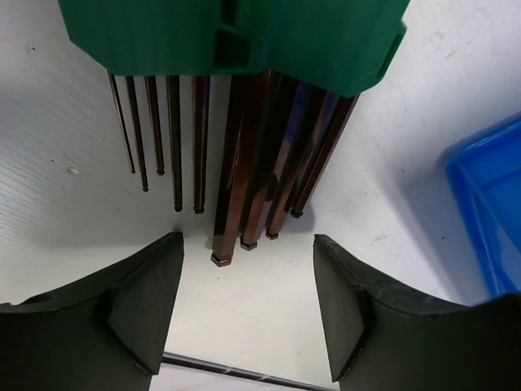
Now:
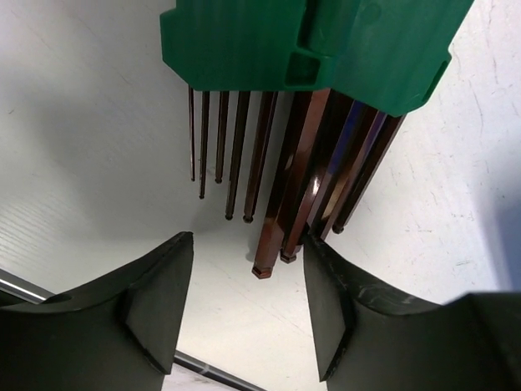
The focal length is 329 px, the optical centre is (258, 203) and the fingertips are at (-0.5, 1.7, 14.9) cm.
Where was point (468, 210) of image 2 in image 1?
[370, 187]
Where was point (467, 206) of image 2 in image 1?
[367, 184]
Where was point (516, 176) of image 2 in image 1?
[410, 149]
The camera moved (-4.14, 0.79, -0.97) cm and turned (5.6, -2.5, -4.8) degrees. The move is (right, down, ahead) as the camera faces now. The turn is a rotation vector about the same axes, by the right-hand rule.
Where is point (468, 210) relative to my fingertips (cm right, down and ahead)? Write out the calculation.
Match in image 1: (370, 187)
Lens distortion: small
Corrected for the turn = (370, 187) rotated by (-5.6, 2.5, 4.8) degrees = (386, 229)
Shift in x = 386 - 468 = -82 px
Pixels from centre = 386 - 258 = 128 px
Depth = (focal length * move right - pixels from centre * move ahead) / shift = (329 * (-4.14) - 128 * (-0.97)) / (-82) = (-1362.06 - (-124.16)) / (-82) = -1237.9 / (-82) = 15.1 cm
Right of the camera ~ 9.8 cm
Down from the camera ~ 0.3 cm
From the fingertips = (right, down, depth) - fingertips = (9.8, 0.3, 15.1) - (-0.5, 1.7, 14.9) = (10.3, -1.4, 0.2) cm
Between the fingers? no
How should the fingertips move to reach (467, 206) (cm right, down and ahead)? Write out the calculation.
Match in image 1: (367, 184)
Lens distortion: small
Corrected for the turn = (367, 184) rotated by (-5.6, 2.5, 4.8) degrees = (383, 226)
Shift in x = 383 - 467 = -84 px
Pixels from centre = 383 - 258 = 125 px
Depth = (focal length * move right - pixels from centre * move ahead) / shift = (329 * (-4.14) - 125 * (-0.97)) / (-84) = (-1362.06 - (-121.25)) / (-84) = -1240.81 / (-84) = 14.8 cm
Right of the camera = (x - centre x) * depth / focal length = (467 - 258) * 14.8 / 329 = 9.4 cm
Down from the camera = (y - centre y) * depth / focal length = (206 - 203) * 14.8 / 329 = 0.1 cm
From the fingertips = (right, down, depth) - fingertips = (9.4, 0.1, 14.8) - (-0.5, 1.7, 14.9) = (9.9, -1.6, -0.1) cm
Between the fingers? no
